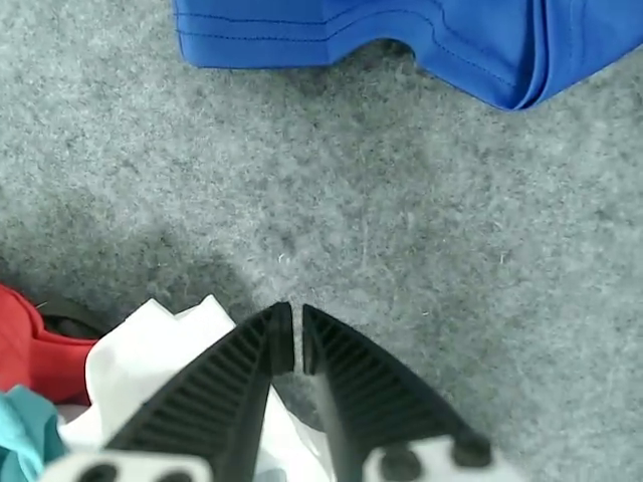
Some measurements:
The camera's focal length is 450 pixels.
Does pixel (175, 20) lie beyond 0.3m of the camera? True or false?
False
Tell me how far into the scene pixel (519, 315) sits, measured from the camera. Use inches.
8.7in.
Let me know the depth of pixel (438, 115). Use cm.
It's 19.8cm away.
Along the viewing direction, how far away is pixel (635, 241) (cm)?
Roughly 20.9cm from the viewpoint.
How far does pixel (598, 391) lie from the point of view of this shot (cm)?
Maybe 23.1cm.
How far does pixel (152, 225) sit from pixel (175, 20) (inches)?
Best guess: 3.6in.
